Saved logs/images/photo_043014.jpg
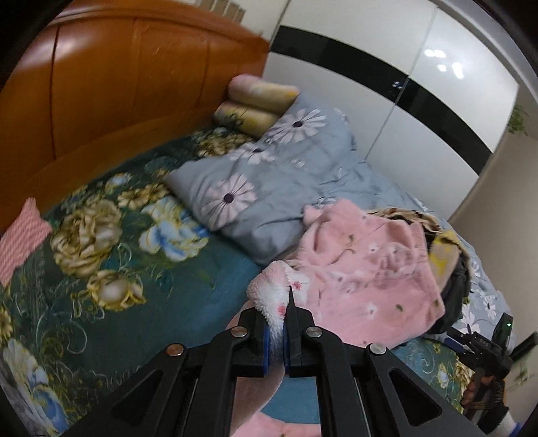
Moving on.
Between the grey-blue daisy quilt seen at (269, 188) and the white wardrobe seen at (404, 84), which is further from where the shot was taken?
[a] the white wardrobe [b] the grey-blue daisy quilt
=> [a]
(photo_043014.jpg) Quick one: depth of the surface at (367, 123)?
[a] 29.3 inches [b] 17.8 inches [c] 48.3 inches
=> [c]
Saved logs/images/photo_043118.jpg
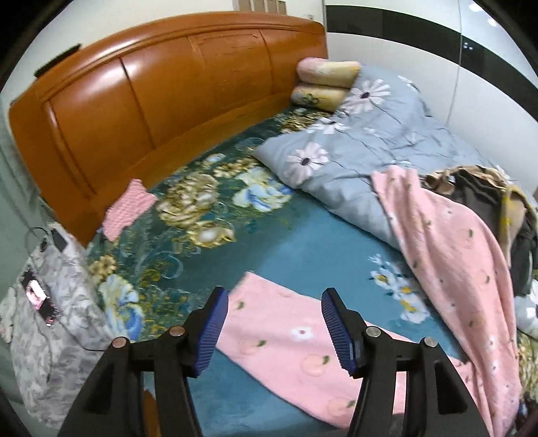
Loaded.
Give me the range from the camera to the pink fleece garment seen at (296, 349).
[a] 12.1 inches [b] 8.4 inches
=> [a]
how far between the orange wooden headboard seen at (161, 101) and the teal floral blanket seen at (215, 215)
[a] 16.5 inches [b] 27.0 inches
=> [a]
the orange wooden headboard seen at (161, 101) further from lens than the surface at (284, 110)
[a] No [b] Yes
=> [a]
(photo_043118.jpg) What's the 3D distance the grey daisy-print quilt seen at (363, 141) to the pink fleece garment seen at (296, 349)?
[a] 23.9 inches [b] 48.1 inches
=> [a]
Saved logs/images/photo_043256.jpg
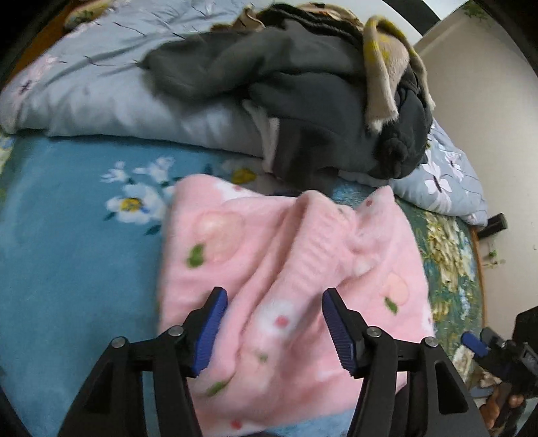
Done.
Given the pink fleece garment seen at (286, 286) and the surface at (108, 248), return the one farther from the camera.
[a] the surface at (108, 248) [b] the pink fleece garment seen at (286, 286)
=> [a]
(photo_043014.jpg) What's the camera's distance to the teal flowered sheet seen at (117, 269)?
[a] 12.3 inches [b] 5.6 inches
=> [a]
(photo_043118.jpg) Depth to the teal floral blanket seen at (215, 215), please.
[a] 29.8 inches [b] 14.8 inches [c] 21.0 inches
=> [c]
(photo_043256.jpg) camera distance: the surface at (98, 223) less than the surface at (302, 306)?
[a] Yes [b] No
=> [b]
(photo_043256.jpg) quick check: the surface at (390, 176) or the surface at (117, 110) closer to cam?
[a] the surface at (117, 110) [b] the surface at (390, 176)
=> [a]
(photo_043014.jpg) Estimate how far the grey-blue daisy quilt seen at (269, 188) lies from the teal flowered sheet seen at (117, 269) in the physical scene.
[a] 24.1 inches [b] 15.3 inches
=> [b]
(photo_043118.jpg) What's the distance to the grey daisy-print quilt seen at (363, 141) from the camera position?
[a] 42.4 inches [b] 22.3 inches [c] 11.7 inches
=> [b]
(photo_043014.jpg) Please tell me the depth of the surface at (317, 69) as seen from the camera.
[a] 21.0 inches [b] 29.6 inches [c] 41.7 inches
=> [c]
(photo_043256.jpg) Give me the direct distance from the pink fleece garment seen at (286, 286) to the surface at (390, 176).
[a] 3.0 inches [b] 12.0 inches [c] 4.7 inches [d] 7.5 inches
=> [b]
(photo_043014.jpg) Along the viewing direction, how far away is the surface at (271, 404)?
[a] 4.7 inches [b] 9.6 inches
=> [b]
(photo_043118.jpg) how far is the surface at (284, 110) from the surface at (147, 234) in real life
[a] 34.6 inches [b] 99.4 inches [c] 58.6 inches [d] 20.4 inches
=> [a]
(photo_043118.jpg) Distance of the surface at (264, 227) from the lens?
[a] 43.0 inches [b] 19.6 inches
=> [b]
